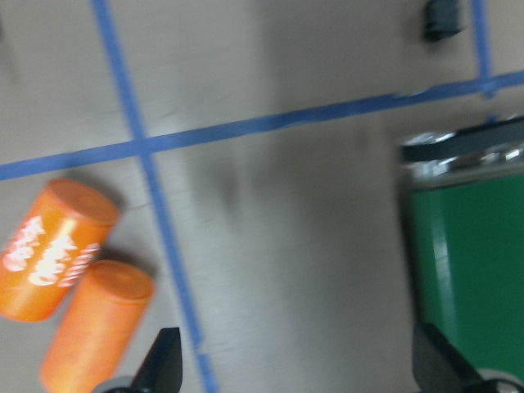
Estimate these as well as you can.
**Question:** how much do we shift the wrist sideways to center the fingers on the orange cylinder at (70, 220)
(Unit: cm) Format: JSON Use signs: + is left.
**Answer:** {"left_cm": 12.5}

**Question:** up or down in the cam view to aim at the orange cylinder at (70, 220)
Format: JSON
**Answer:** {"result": "up"}

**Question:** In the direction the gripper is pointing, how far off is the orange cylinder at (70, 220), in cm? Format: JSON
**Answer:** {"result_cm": 6.3}

